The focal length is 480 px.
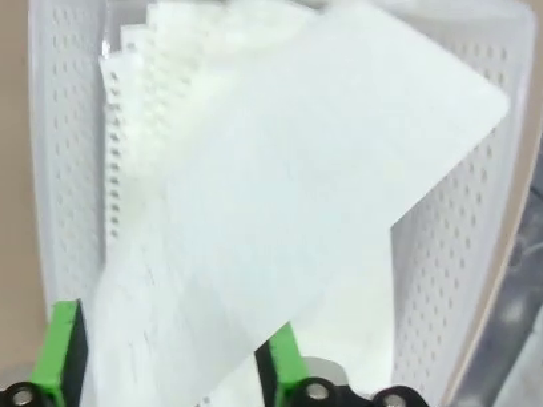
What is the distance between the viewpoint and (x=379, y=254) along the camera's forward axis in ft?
0.93

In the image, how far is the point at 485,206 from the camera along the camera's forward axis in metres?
0.21

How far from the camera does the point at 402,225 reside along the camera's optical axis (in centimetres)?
28.6

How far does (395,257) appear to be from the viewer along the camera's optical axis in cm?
28.8

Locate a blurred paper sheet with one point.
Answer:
(293,189)

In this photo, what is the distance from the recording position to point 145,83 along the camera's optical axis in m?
0.24

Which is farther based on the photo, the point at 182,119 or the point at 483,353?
the point at 483,353

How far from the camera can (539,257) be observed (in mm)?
1341

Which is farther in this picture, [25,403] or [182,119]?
[182,119]

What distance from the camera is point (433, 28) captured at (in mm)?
240

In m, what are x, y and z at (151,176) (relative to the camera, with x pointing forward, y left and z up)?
(0.250, 0.063, 0.015)

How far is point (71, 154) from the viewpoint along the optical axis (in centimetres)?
21.3

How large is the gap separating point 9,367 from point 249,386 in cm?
17.7

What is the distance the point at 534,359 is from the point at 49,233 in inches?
61.98

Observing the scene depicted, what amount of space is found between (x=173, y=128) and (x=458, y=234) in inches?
6.07

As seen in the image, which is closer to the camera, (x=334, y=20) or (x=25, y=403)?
(x=25, y=403)

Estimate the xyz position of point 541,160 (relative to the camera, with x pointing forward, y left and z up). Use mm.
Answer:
(1240, -776, 124)

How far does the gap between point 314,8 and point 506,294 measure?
4.619ft
